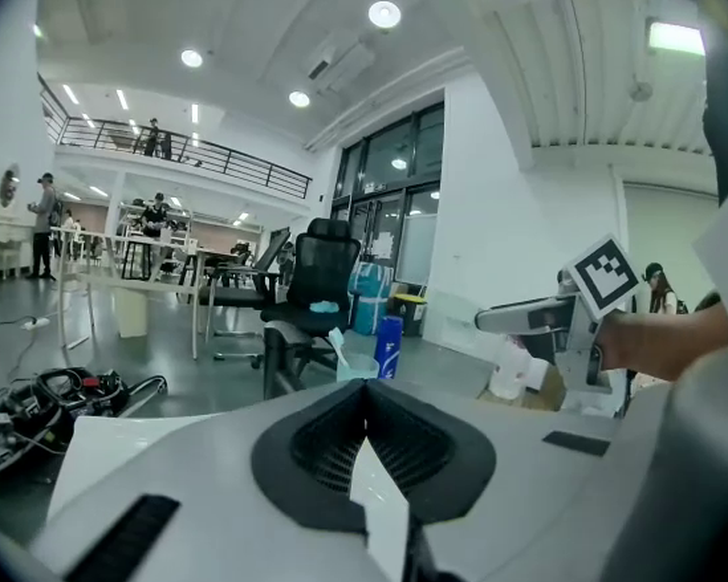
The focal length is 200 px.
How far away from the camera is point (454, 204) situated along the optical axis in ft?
8.35

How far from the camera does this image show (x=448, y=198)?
8.541 feet

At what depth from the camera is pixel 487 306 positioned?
2.20 meters

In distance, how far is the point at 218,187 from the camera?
3.72 m

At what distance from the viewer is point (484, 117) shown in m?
2.09

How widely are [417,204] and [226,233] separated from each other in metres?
5.97

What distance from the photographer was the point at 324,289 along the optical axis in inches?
56.89

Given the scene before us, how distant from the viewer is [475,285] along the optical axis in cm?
232.0

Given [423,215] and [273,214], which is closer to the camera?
[423,215]

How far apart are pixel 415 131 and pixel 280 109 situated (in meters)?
3.60

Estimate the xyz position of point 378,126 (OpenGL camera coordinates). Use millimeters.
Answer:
(360, 3909, -3921)

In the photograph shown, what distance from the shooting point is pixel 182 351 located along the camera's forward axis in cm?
109.6

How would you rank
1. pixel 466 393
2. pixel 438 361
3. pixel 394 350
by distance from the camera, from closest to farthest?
pixel 394 350, pixel 466 393, pixel 438 361

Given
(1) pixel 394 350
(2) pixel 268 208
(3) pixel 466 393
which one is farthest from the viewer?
(2) pixel 268 208

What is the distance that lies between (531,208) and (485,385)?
1996 millimetres

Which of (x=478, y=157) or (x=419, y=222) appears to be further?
(x=419, y=222)

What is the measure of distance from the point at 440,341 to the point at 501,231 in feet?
5.15

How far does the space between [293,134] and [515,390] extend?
7.25 meters

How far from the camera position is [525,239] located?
189.3 centimetres

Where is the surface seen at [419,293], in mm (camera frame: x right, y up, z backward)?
(873, -45, -3080)

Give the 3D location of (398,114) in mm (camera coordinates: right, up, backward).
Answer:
(766, 3831, -3445)

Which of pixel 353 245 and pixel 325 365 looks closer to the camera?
pixel 325 365

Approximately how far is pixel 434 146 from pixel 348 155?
9.128 ft
